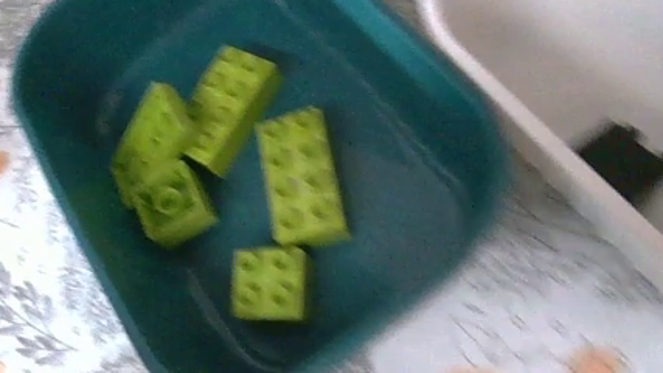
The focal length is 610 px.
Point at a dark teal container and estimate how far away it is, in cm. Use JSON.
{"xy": [401, 104], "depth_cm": 29.0}
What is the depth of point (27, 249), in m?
0.361
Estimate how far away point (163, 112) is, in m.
0.307
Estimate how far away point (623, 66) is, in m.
0.270
